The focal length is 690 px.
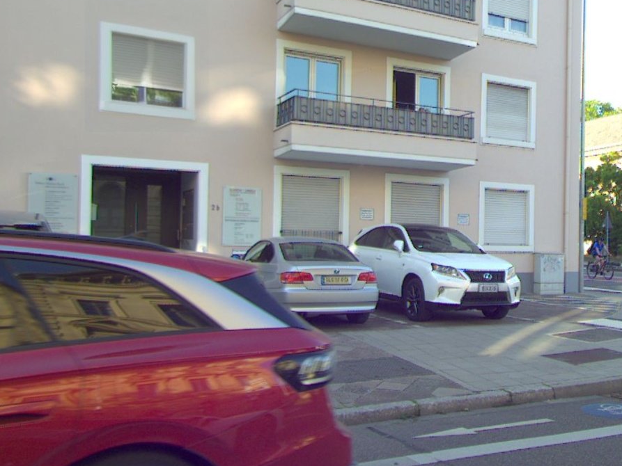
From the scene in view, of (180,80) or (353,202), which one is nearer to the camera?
(180,80)

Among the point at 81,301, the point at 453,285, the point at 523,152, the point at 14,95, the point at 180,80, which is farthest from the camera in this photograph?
the point at 523,152

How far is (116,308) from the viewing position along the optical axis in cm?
284

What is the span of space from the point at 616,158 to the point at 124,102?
5372 centimetres

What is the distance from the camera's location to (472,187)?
16922mm

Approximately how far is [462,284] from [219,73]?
23.0ft

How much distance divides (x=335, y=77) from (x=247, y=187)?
10.5 ft

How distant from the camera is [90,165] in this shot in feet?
52.3

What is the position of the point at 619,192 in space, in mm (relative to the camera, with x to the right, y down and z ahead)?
(24616, -3142, 51600)

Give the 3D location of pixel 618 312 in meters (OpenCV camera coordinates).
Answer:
(5.94, 1.49, 12.49)

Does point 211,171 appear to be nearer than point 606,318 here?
No

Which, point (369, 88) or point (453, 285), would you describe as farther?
point (369, 88)

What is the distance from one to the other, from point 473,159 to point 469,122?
2.97ft

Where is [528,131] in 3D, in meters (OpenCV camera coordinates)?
(5.76, -2.63, 17.58)

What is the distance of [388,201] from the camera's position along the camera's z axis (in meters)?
16.2

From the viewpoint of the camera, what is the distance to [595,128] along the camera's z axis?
216 feet

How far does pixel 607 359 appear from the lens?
811 centimetres

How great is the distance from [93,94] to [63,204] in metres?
2.07

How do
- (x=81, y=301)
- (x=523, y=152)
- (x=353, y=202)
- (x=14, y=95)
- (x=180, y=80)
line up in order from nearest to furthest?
1. (x=81, y=301)
2. (x=14, y=95)
3. (x=180, y=80)
4. (x=353, y=202)
5. (x=523, y=152)

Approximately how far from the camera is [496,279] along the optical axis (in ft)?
36.9

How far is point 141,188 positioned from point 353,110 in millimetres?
5114

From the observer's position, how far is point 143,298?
10.3 feet

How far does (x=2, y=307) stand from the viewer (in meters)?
2.88
